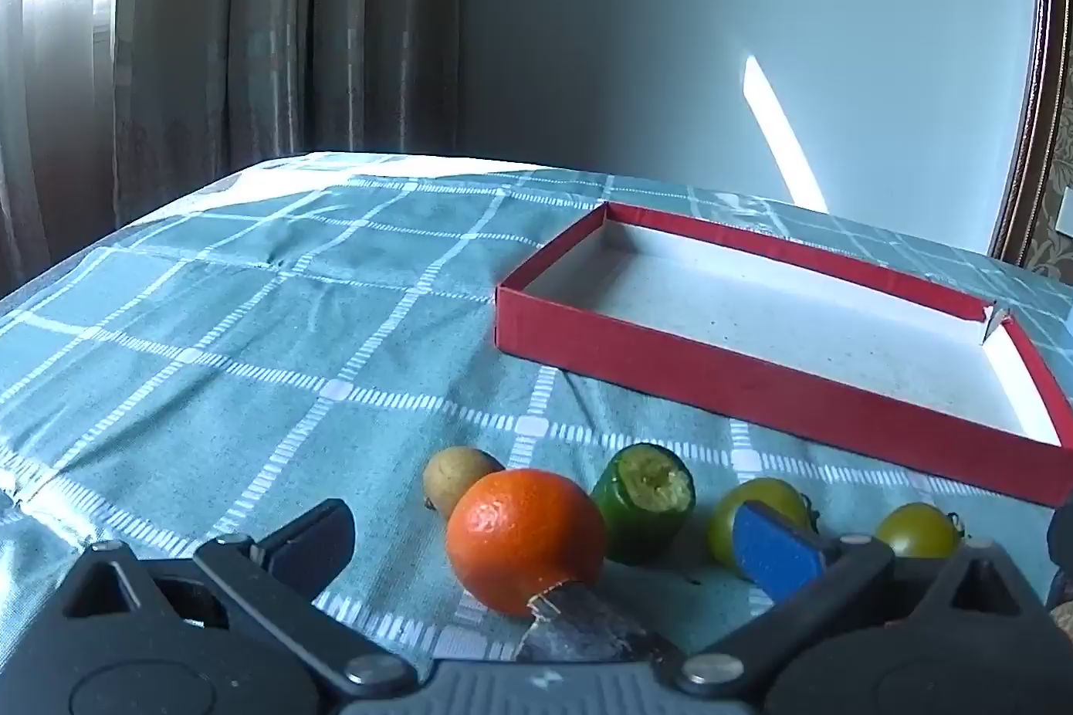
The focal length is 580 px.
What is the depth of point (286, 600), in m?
0.074
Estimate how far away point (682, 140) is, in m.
1.116
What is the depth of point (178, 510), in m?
0.171
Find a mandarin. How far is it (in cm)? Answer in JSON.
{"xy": [525, 532], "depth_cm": 14.2}
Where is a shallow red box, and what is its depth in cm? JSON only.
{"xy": [778, 333], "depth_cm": 32.4}
